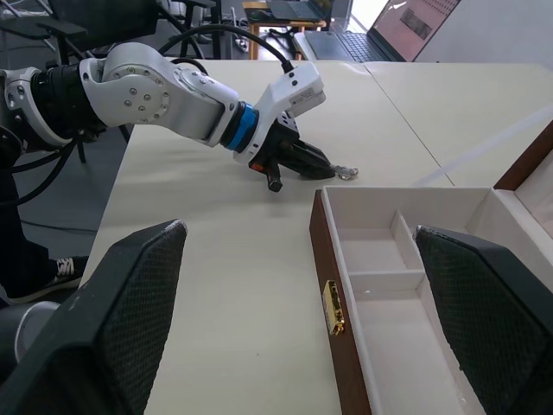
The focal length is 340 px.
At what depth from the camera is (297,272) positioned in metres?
0.303

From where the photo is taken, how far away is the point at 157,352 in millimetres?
79

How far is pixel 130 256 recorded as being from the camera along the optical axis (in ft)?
0.234

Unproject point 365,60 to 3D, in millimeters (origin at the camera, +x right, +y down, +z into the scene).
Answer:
(292, -472, 1079)

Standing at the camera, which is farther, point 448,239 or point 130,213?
point 130,213

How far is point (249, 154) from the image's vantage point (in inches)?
13.70

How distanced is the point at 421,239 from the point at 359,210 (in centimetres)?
22.2

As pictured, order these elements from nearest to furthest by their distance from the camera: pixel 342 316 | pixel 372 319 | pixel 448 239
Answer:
pixel 448 239
pixel 342 316
pixel 372 319

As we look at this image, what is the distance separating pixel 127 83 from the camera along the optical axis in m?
0.278

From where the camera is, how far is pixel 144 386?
0.071m

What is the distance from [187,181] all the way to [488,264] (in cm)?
34.7

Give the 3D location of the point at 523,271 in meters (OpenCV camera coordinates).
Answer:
(0.051, 0.013, 0.069)

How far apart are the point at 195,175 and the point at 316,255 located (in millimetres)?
174

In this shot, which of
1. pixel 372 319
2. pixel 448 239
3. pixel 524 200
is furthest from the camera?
pixel 524 200

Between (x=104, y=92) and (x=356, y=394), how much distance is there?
11.55 inches

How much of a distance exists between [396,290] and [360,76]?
470 millimetres

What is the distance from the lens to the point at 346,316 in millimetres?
220

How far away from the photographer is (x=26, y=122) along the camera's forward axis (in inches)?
10.96

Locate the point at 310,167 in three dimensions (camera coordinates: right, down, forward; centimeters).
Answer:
(3.9, -4.4, 38.0)

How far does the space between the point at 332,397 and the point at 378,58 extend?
1.101 meters

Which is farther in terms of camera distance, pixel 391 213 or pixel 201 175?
pixel 201 175

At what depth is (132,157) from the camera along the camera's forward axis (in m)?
0.409

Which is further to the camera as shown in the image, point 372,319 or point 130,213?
point 130,213
